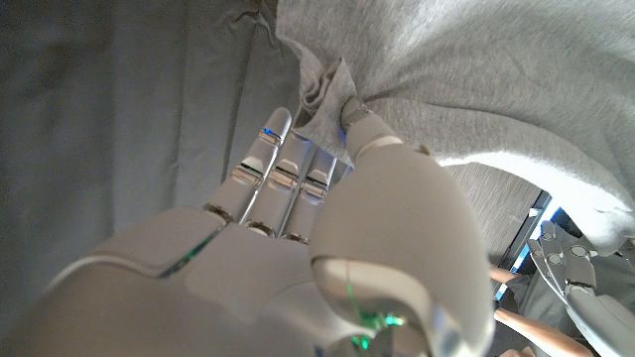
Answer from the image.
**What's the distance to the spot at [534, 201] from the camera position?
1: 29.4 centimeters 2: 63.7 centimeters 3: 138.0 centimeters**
3

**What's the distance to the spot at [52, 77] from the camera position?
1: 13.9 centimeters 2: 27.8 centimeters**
2

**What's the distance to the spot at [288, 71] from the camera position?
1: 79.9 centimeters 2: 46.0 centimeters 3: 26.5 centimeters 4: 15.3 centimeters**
2

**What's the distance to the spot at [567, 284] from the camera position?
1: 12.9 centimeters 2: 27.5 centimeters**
2

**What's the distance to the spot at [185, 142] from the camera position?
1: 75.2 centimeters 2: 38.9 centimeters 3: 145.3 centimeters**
2

